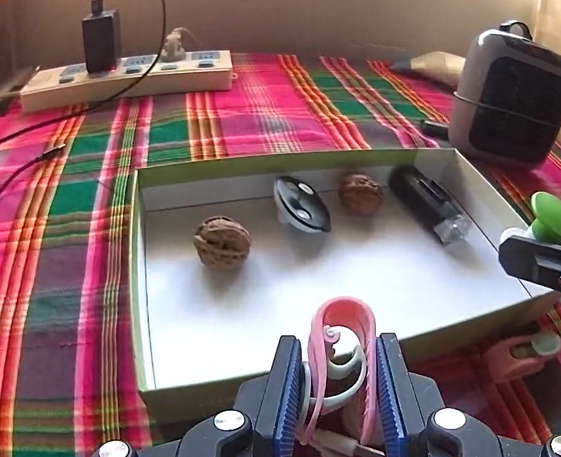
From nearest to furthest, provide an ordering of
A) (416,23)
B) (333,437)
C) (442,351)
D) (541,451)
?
(541,451)
(333,437)
(442,351)
(416,23)

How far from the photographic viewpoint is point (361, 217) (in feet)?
0.851

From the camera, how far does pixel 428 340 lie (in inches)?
6.30

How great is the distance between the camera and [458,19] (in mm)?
564

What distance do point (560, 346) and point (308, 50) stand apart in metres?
0.566

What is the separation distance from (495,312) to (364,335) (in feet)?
0.297

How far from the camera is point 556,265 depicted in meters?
0.122

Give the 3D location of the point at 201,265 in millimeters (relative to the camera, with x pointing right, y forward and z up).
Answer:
(-46, 218, -21)

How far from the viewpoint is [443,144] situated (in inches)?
14.09

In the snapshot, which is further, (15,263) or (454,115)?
(454,115)

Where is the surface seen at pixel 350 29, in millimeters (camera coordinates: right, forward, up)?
(106, 571, 333)

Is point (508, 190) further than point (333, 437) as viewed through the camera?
Yes

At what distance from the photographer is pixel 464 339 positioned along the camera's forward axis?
17.5 centimetres

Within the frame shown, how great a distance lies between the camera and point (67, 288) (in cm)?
20.0

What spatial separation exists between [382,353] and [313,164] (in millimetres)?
177

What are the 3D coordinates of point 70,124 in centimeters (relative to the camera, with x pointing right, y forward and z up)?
(-21.7, 34.1, 10.6)

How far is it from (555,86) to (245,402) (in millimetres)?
366

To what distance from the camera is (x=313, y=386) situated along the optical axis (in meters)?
0.105

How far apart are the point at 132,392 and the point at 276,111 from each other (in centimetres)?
29.8

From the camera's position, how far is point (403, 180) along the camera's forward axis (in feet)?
0.884

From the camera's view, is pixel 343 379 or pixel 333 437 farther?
pixel 333 437

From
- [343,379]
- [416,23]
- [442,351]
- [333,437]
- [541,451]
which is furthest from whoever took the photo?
[416,23]

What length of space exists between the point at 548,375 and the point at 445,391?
0.074 meters
